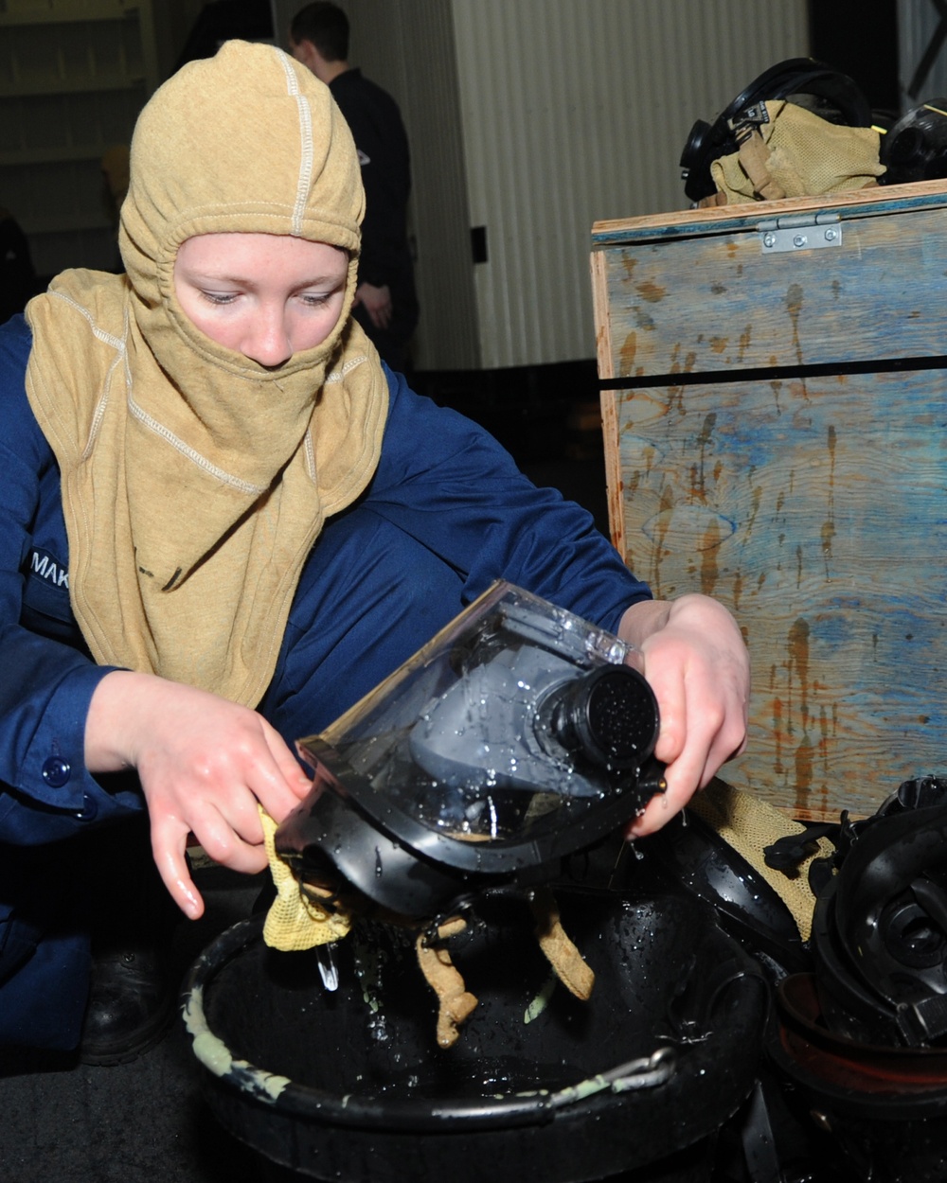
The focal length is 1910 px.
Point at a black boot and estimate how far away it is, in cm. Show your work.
Pixel: (128, 950)
Endpoints: (126, 1061), (131, 824)
Size in the image = sqrt((131 - 126)**2 + (1061 - 824)**2) = 237 px
Real size ~ 20.1 cm
Depth = focal length * real size / size in the image = 1910 * 20.1 / 237 = 162.0 cm
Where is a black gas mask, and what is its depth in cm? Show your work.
Pixel: (478, 763)
Endpoints: (294, 870), (638, 671)
Size in the image = sqrt((638 - 294)**2 + (870 - 671)**2) = 397 px
Real size ~ 22.9 cm
Depth = focal length * real size / size in the image = 1910 * 22.9 / 397 = 110.2 cm
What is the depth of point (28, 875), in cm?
148.5
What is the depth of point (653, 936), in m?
1.29
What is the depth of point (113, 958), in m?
1.63
